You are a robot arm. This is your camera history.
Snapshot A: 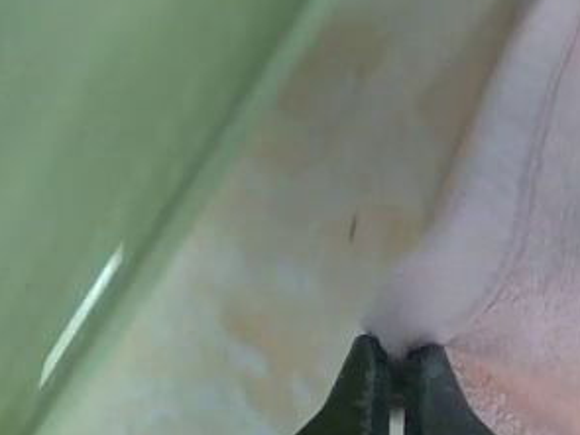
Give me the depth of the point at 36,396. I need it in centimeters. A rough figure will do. about 30 centimeters
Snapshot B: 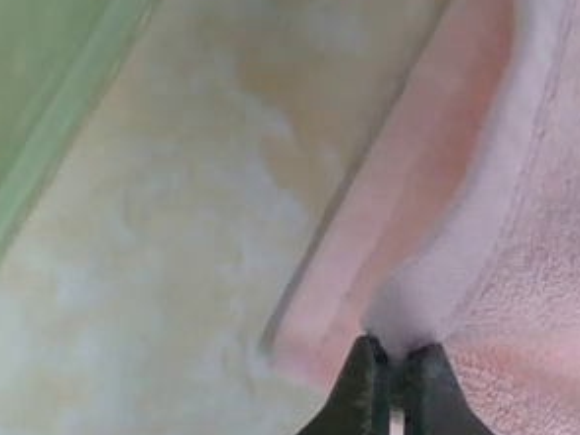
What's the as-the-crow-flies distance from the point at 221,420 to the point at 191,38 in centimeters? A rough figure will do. about 11 centimeters
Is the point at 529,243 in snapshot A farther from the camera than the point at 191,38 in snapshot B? yep
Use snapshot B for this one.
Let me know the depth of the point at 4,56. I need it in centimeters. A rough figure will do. about 24 centimeters
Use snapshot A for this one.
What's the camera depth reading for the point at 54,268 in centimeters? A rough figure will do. about 30 centimeters
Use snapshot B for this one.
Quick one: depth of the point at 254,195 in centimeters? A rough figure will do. about 25 centimeters
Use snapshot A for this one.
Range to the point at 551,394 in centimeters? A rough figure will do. about 29 centimeters
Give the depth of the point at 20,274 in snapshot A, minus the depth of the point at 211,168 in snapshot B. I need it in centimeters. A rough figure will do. 5 centimeters
